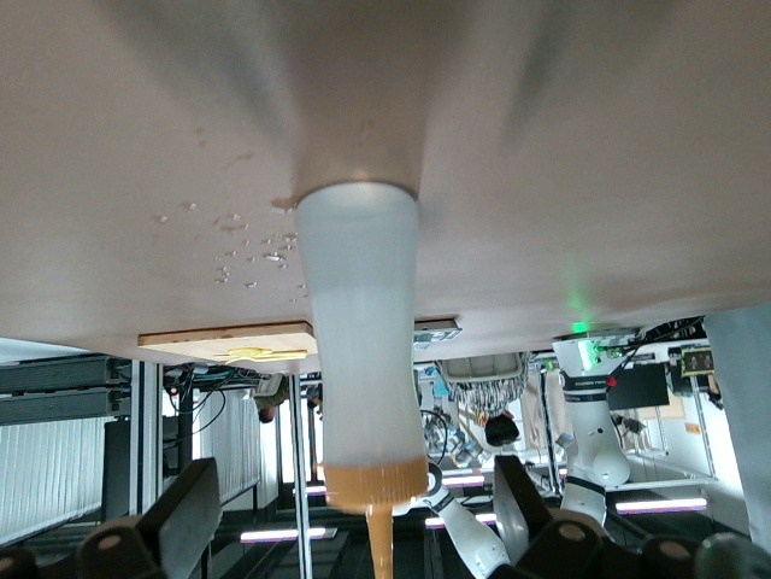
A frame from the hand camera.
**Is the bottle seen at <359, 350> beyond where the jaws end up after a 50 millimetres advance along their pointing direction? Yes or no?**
Yes.

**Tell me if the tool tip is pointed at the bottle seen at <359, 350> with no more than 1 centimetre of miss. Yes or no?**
No.

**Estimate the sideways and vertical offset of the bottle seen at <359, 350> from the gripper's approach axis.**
3 millimetres left, then 22 millimetres up.

